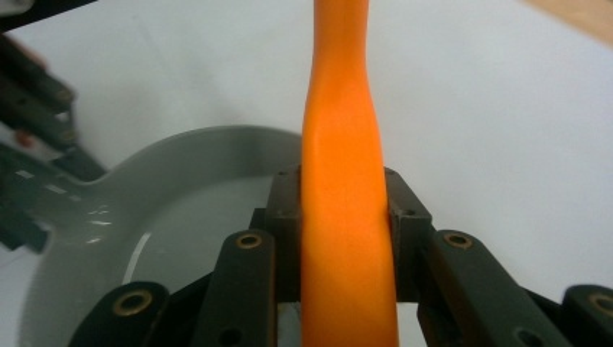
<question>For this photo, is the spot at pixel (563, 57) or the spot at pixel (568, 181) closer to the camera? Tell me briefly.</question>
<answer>The spot at pixel (568, 181), by the look of it.</answer>
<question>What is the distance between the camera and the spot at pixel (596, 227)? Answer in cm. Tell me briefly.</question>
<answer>17.6 cm.</answer>
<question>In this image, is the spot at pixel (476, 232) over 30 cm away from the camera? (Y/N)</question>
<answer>N</answer>
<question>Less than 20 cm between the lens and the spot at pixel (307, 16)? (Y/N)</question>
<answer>N</answer>
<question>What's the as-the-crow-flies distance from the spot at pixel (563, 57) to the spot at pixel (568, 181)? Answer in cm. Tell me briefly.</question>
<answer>Straight line: 11.5 cm.</answer>
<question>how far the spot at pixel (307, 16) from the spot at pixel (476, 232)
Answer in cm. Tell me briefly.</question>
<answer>Somewhere around 22.7 cm.</answer>
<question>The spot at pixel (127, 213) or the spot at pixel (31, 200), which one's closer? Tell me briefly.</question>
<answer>It looks like the spot at pixel (31, 200) is nearer.</answer>
